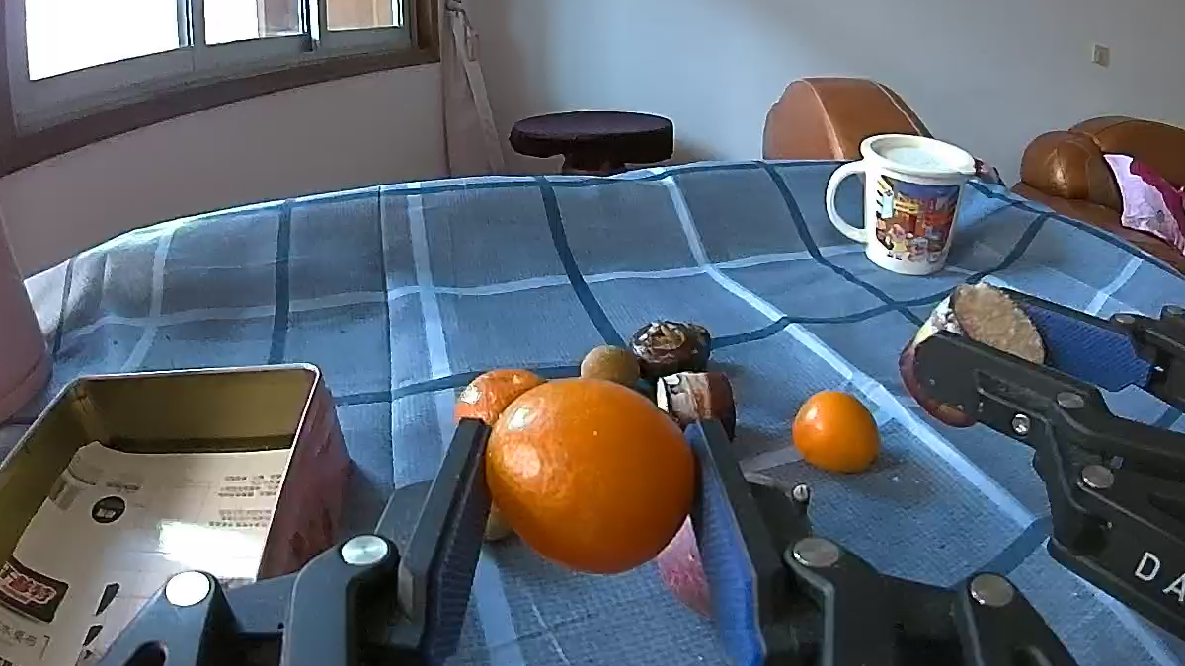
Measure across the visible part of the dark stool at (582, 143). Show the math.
Actual size: about 60.2 cm
Edges: (510, 143), (673, 143)
Size in the image = 673 - 510 = 163 px
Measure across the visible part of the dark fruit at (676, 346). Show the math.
Actual size: about 4.3 cm
Edges: (633, 353), (711, 341)
Size in the image = sqrt((711 - 633)^2 + (353 - 341)^2) = 79 px
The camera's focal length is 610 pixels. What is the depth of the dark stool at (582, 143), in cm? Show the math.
Depth = focal length * actual size / size in the image = 610 * 60.2 / 163 = 225.3 cm
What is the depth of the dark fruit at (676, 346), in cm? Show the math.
Depth = focal length * actual size / size in the image = 610 * 4.3 / 79 = 33.2 cm
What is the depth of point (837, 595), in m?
0.067
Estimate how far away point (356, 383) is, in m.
0.320
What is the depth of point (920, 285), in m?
0.425
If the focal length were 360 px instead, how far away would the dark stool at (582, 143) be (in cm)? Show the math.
Depth = focal length * actual size / size in the image = 360 * 60.2 / 163 = 133.0 cm
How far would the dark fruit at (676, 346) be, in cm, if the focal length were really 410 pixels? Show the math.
Depth = focal length * actual size / size in the image = 410 * 4.3 / 79 = 22.3 cm
